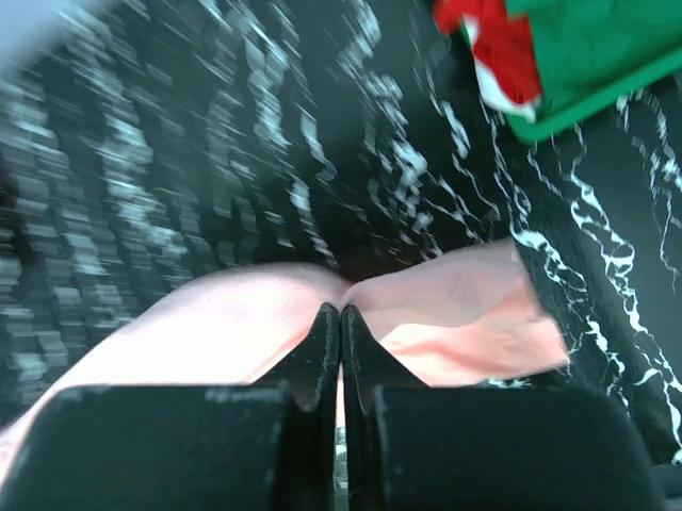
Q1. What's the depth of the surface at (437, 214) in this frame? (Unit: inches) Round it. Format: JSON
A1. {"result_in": 16}

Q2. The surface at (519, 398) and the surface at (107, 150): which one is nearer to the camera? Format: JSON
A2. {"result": "surface at (519, 398)"}

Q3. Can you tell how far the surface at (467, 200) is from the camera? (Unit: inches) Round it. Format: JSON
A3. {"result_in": 16}

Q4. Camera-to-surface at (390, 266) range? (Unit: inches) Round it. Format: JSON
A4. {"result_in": 17}

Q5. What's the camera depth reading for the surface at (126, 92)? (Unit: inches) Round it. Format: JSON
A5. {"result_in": 21}

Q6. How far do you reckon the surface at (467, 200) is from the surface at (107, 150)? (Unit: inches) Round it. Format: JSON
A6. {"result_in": 18}

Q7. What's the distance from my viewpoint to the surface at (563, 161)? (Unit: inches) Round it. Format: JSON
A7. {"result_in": 15}

